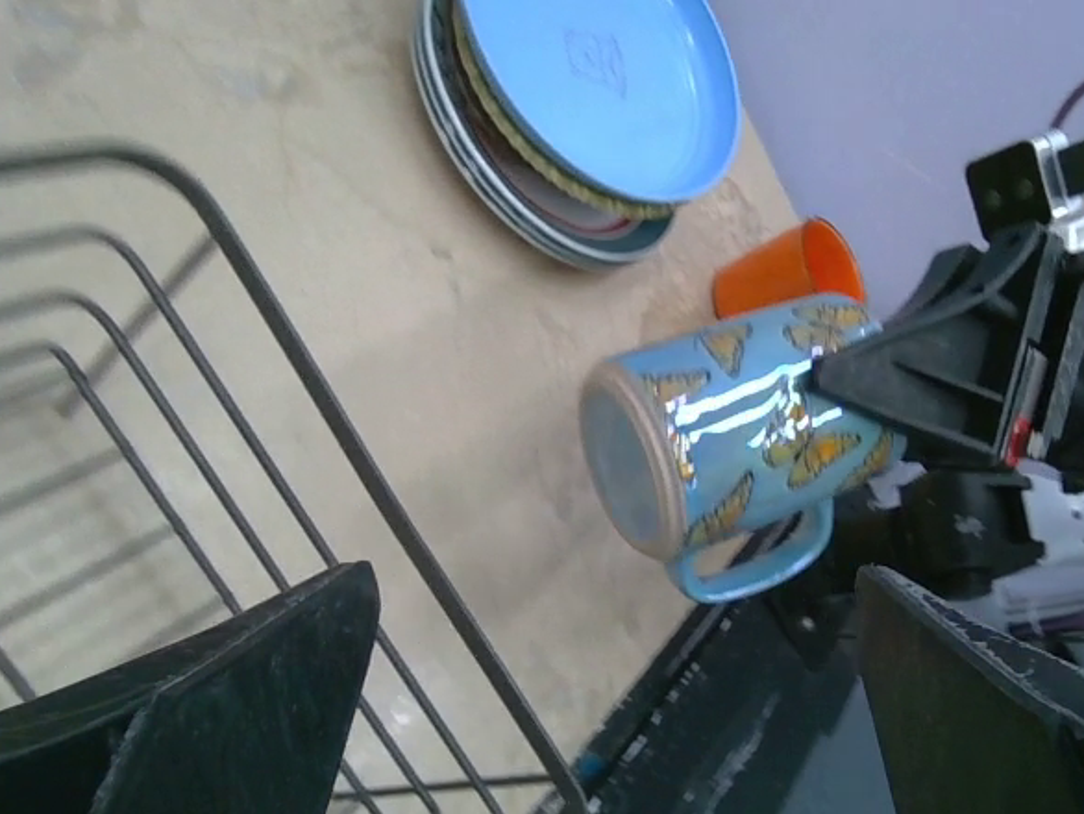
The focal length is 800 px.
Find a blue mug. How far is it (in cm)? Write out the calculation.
Location: (720, 452)
Endpoints: (601, 501), (862, 418)
Size in pixels = √((862 - 601)² + (501 - 418)²) = 274 px
Actual size ≈ 10.7 cm
Depth = focal length · actual size / size in pixels = 800 · 10.7 / 274 = 31.2 cm
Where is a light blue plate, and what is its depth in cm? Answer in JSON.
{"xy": [605, 69], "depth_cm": 48.0}
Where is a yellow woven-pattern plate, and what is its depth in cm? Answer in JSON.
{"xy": [633, 211], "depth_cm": 45.8}
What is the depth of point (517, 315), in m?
0.46
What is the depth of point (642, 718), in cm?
44.6
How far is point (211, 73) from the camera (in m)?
0.35
